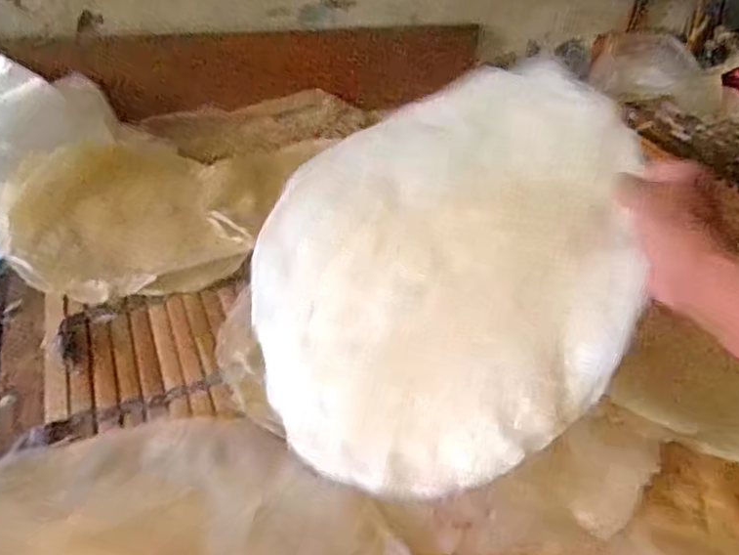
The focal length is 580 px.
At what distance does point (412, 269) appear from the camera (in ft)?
1.505

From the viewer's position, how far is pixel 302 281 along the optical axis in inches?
20.40

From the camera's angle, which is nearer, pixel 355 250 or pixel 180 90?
pixel 355 250

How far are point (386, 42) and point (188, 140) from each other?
47.0 centimetres

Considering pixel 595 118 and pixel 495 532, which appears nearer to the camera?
pixel 595 118

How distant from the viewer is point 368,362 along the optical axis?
440 millimetres

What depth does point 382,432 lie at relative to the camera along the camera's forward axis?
0.410 metres

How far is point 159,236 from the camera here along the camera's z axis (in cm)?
86.0

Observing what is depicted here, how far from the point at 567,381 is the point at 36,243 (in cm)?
74.1

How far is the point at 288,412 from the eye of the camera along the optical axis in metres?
0.468

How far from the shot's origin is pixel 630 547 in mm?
451

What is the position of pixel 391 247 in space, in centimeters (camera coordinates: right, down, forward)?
(1.9, -2.5, 47.8)

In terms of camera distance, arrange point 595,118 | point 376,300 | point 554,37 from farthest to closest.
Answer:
1. point 554,37
2. point 376,300
3. point 595,118

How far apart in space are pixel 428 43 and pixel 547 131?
92.9cm

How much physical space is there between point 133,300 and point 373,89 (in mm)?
745

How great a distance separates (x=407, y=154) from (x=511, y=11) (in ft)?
3.441

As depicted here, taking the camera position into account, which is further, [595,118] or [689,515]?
[689,515]

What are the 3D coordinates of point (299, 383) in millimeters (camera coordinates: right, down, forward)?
(-56, 85, 471)

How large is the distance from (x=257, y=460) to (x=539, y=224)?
33.1 cm

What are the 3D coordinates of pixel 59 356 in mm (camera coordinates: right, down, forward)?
(-349, 89, 675)

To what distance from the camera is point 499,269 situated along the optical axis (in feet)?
1.379

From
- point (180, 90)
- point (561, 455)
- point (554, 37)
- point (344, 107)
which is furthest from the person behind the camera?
point (554, 37)

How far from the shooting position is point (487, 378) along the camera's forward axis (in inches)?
15.14
